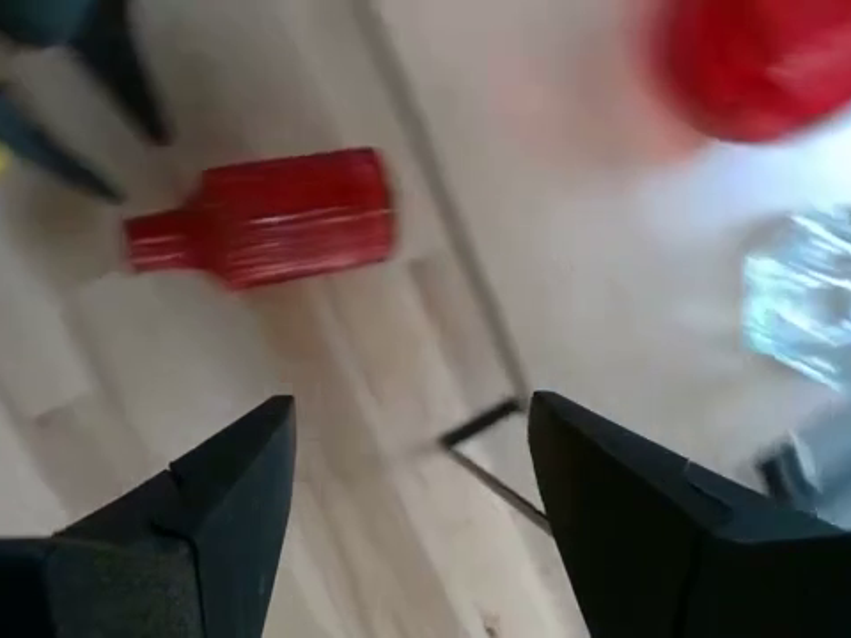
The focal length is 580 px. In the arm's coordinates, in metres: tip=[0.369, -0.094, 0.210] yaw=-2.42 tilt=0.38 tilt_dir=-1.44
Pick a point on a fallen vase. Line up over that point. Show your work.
Fallen vase: pixel (265, 220)
Spot straight below the gripper: (295, 332)
Error right in the image ~ -0.020 m
Error up in the image ~ 0.055 m
Image right, in the arm's axes = (cos(yaw), sin(yaw)) = (cos(-2.42), sin(-2.42)) = (-0.751, -0.661)
Image up, in the arm's axes = (-sin(yaw), cos(yaw)) = (0.661, -0.751)
Move = error right * image right + error up * image up = -0.020 * (-0.751, -0.661) + 0.055 * (0.661, -0.751) = (0.051, -0.028) m
Target = tip + move = (0.369, -0.094) + (0.051, -0.028) = (0.420, -0.122) m
Length of the move = sqrt(0.051**2 + (-0.028)**2) = 0.058 m
Lined up already (within 0.02 m)? 0.058 >= 0.02, so no
